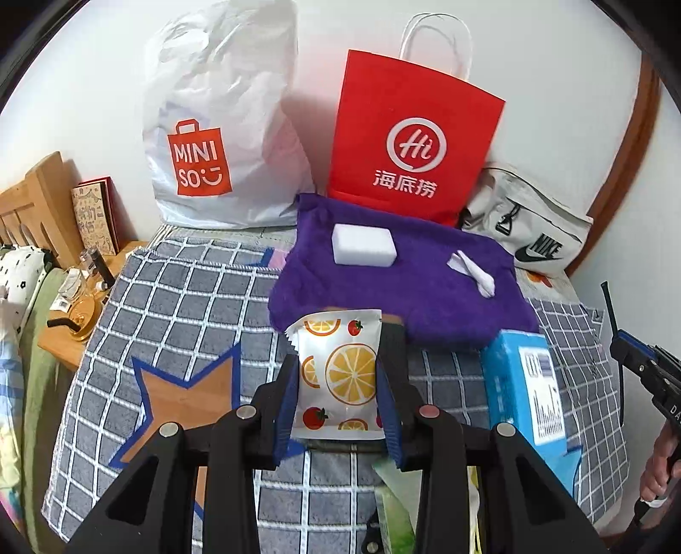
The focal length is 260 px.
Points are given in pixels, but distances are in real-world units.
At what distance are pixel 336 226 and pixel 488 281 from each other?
236mm

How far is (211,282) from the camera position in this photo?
0.988 ft

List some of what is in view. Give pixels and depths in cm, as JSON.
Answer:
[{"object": "red paper bag", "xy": [409, 141], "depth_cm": 30.2}, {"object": "checked cloth", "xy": [179, 307], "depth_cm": 27.2}, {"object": "orange star", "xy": [192, 392], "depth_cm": 21.5}, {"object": "purple towel", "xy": [404, 294], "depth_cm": 33.3}, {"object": "white sponge block", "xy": [363, 245], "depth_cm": 33.3}, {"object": "white plastic bag", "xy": [217, 124], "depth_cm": 21.3}]

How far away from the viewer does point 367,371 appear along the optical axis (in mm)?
114

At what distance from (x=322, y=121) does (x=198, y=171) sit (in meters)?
0.236

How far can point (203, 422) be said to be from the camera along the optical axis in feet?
0.658

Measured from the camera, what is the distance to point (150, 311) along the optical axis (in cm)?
25.9

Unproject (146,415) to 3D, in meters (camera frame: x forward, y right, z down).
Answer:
(0.186, -0.187, 0.117)

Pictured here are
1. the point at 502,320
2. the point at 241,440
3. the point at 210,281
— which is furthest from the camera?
the point at 502,320

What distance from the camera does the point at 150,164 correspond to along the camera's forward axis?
0.877ft

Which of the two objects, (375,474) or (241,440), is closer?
(241,440)

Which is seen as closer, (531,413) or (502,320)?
(531,413)

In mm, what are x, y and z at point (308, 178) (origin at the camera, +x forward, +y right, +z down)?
(360, -42, -175)

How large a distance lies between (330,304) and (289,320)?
0.054m

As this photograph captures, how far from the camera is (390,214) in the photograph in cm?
39.0

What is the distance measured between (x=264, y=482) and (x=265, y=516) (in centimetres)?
3.3

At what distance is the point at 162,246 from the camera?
1.030 feet

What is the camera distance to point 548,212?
1.154 feet
